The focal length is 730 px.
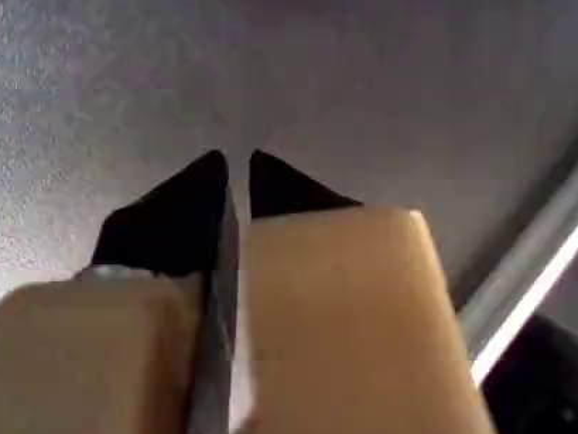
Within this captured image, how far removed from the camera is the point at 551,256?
1.324 ft

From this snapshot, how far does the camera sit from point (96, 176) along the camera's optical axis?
22.8 centimetres

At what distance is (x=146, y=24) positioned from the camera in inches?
8.26

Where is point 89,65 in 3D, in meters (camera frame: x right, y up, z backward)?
(-0.056, 0.042, -0.206)

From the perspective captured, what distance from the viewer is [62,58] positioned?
0.657 ft

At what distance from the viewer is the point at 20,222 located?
22.0 cm

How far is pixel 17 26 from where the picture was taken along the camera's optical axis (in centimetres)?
18.8

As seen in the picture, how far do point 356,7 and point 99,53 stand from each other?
0.310 feet

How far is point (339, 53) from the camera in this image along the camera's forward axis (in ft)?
0.86

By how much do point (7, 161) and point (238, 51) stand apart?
78 mm

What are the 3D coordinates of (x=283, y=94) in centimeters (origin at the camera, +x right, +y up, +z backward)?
(-0.2, 4.3, -25.5)

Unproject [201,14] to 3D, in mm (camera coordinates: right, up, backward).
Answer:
(-26, 60, -219)

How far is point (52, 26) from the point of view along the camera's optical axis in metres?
0.19

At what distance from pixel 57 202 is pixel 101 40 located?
0.05 metres

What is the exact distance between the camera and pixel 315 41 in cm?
25.2

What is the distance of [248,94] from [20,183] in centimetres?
7.9

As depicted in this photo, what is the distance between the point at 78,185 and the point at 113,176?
1.2 centimetres
